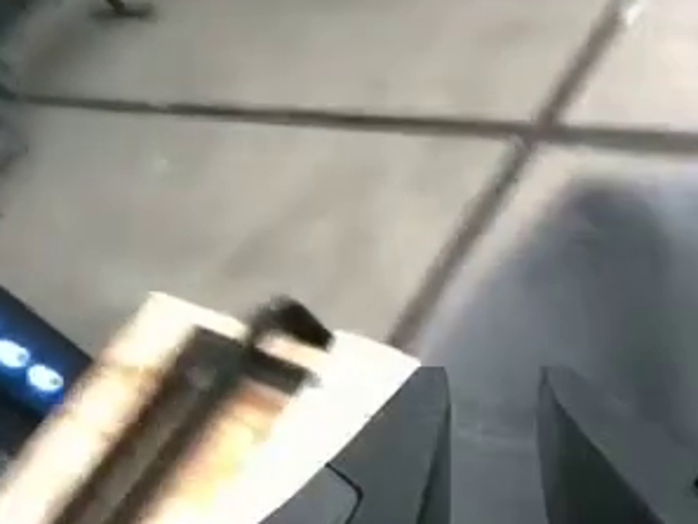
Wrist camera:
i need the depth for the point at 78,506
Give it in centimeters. 63.7 cm
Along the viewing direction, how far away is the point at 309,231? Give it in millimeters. 2134 mm
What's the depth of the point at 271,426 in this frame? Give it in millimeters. 608 mm
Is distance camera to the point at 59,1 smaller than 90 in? no
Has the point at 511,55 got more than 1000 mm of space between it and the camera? yes
